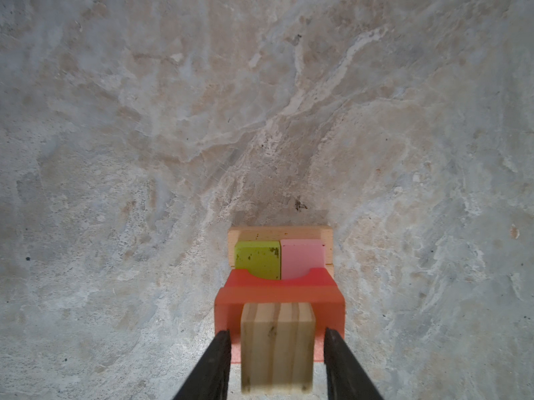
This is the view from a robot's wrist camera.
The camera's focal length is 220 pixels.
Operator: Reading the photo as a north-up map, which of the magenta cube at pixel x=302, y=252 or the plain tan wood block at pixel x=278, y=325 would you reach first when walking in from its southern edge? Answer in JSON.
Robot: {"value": "the plain tan wood block"}
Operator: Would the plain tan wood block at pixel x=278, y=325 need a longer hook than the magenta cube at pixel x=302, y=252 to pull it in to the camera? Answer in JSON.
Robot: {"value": "no"}
